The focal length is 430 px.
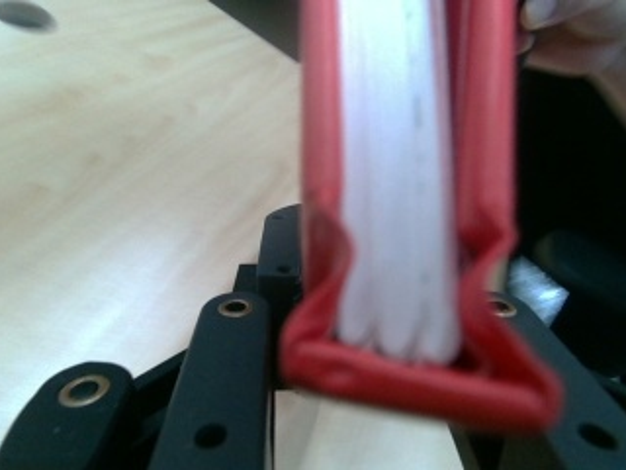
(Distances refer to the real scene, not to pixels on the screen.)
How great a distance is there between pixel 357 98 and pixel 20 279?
0.235 metres

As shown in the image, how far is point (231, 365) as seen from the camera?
0.201 feet

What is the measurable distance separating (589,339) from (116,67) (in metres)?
0.492

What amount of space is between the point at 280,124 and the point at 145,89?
13.6cm

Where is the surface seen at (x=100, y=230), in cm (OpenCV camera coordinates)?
(-13.8, -0.3, 26.9)

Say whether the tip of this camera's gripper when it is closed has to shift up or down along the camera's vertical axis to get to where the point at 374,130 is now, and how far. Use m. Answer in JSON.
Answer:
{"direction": "up", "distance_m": 0.019}

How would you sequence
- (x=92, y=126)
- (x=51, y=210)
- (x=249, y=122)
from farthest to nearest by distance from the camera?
(x=249, y=122) > (x=92, y=126) > (x=51, y=210)

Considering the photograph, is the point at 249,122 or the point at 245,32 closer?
the point at 249,122

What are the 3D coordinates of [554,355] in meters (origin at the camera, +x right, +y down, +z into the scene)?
(0.037, 0.018, 0.066)

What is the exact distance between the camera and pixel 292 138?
1.444 ft

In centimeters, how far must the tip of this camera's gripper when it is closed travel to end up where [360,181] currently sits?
4.5

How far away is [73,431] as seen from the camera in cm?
5.1

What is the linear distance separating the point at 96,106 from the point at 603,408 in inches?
14.80

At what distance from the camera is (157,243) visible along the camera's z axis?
11.15 inches

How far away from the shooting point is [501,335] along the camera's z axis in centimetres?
6.5

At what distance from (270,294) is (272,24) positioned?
1.957ft

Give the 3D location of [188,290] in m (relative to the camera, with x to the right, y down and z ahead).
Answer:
(-0.081, 0.036, 0.272)

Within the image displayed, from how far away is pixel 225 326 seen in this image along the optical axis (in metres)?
0.070

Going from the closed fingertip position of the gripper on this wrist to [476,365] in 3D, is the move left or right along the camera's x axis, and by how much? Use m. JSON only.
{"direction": "right", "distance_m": 0.019}

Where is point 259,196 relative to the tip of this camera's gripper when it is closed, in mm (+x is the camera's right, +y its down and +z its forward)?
(-52, -34, 248)

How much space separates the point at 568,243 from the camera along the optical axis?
390mm

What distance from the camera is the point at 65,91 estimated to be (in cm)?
33.3

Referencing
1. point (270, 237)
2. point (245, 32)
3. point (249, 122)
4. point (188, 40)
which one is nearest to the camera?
point (270, 237)

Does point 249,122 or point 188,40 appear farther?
point 188,40

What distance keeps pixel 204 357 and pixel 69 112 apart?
329mm

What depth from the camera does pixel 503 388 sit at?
0.194ft
